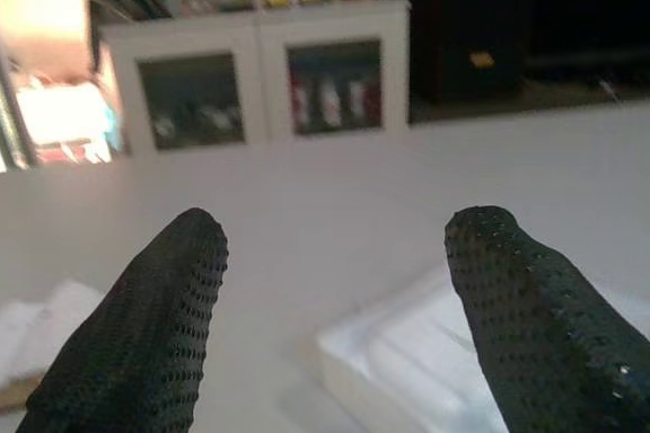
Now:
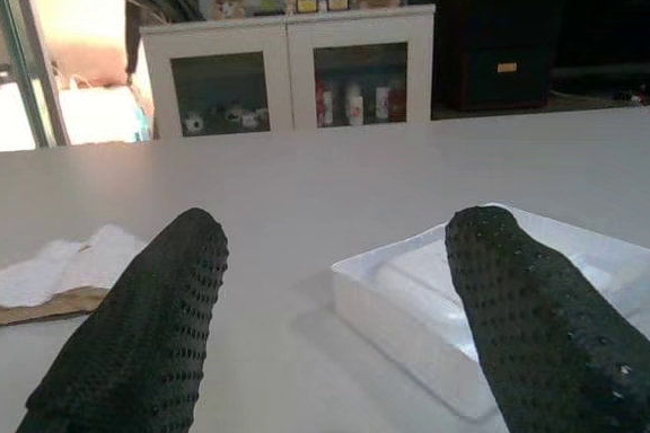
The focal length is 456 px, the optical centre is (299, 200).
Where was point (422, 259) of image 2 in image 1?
[415, 330]
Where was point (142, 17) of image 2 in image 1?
[106, 16]
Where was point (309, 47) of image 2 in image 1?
[281, 45]
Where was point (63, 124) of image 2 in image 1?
[25, 127]
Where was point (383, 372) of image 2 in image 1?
out of view
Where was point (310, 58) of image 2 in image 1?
[283, 56]
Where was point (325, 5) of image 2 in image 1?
out of view
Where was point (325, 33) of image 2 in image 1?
[297, 29]
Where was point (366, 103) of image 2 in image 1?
[341, 98]
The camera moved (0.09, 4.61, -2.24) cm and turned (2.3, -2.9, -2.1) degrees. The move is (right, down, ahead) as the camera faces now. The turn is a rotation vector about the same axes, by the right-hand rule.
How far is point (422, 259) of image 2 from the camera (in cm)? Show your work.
In image 1: (415, 330)
Lens distortion: small
With the camera's turn undone = (415, 330) rotated by (-2.3, 2.9, 2.1) degrees = (436, 357)
Shift in y = 357 - 259 = 98 px
Pixels from centre = 357 - 200 = 157 px
Depth = (focal length × move down - pixels from centre × move ahead) / shift = (456 × 4.61 - 157 × (-2.24)) / 98 = (2102.16 - (-351.68)) / 98 = 2453.84 / 98 = 25.0 cm
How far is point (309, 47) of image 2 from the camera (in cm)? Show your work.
In image 1: (281, 45)
Lens distortion: small
With the camera's turn undone = (281, 45) rotated by (-2.3, 2.9, 2.1) degrees = (309, 65)
Shift in y = 65 - 47 = 18 px
Pixels from centre = 65 - 200 = -135 px
Depth = (focal length × move down - pixels from centre × move ahead) / shift = (456 × 4.61 - (-135) × (-2.24)) / 18 = (2102.16 - 302.4) / 18 = 1799.76 / 18 = 100.0 cm
